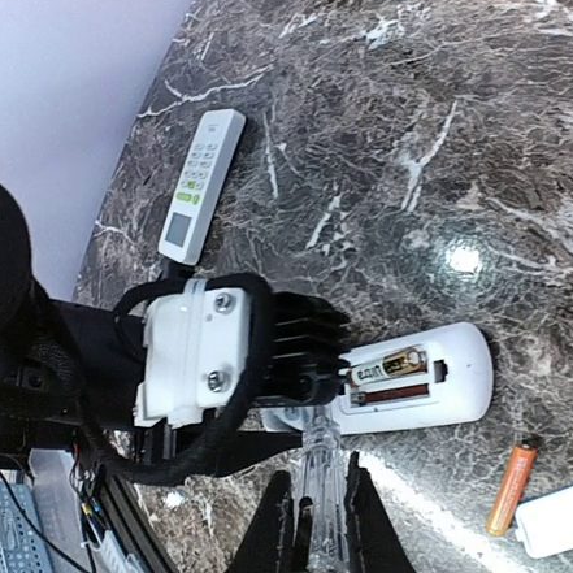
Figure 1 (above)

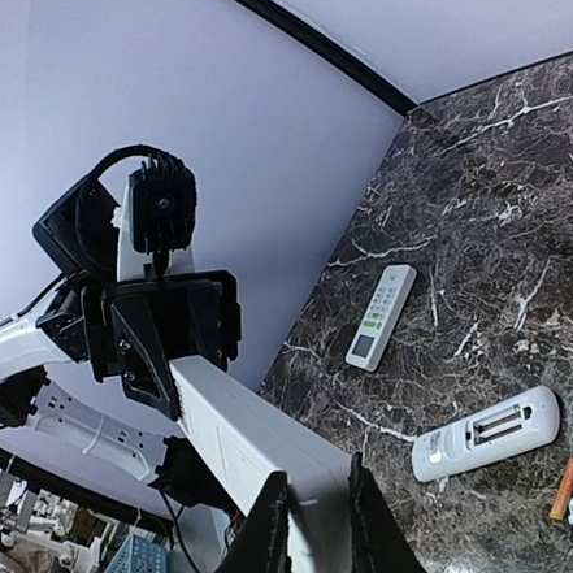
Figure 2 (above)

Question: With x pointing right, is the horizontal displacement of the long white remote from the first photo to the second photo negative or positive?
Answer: Positive

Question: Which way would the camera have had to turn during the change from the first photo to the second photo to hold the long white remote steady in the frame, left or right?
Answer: Right

